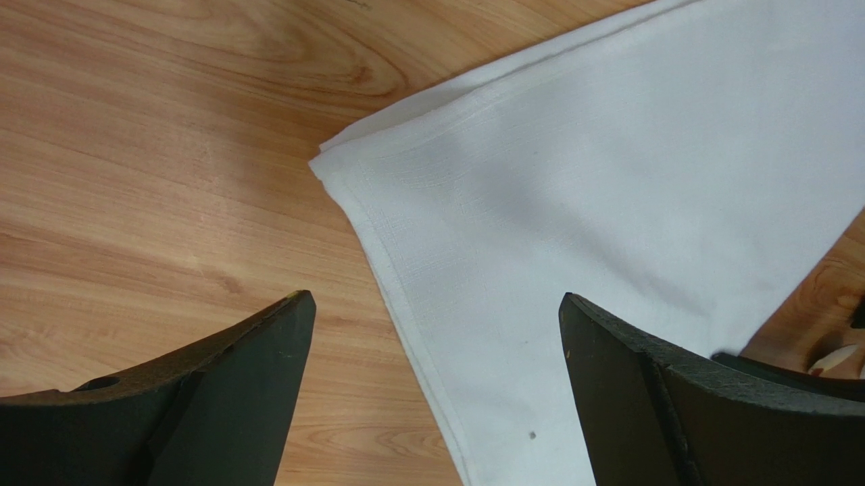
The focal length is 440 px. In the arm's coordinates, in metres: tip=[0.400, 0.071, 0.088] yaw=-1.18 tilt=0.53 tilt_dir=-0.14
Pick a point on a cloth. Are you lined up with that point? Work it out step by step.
Cloth: at (626, 169)
Going straight down, the gripper lands at: (394, 224)
Error right in the image ≈ 0.129 m
Error up in the image ≈ 0.019 m
Image right, in the arm's axes = (cos(yaw), sin(yaw)) = (cos(-1.18), sin(-1.18)) = (0.381, -0.925)
Image up, in the arm's axes = (-sin(yaw), cos(yaw)) = (0.925, 0.381)
Move = error right · image right + error up · image up = 0.129 · (0.381, -0.925) + 0.019 · (0.925, 0.381) = (0.067, -0.112) m
Goal = tip + move = (0.400, 0.071) + (0.067, -0.112) = (0.467, -0.041) m
Distance to move = √(0.067² + (-0.112)²) = 0.131 m
Lined up (within 0.02 m)? 0.131 ≥ 0.02, so no
